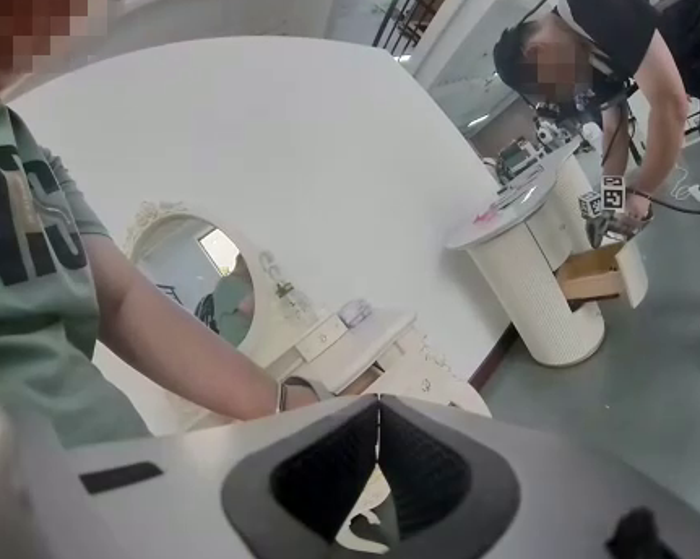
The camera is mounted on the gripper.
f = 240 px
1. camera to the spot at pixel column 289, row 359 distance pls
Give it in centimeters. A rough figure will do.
Around 83 cm.
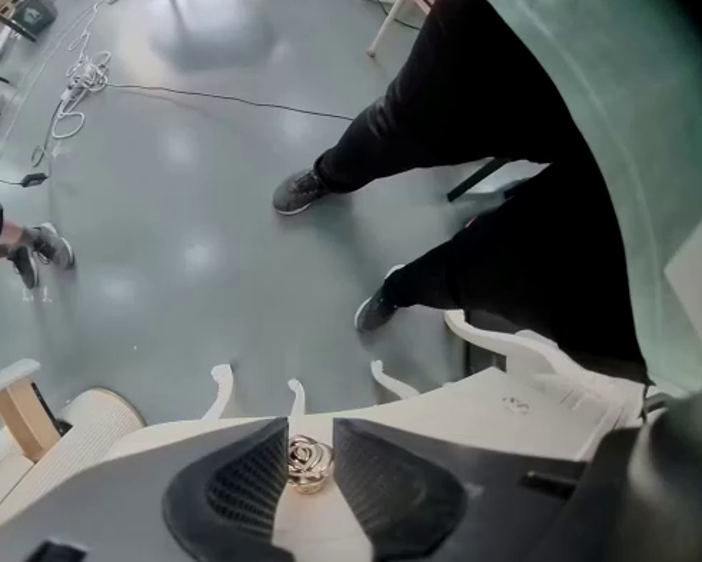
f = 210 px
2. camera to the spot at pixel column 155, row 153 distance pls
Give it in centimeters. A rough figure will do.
Around 53 cm.
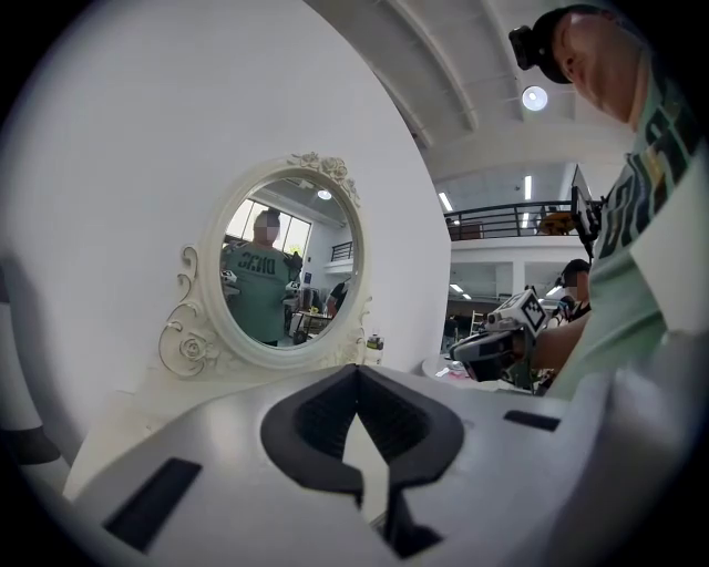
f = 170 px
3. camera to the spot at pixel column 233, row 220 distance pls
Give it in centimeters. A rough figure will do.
Around 36 cm.
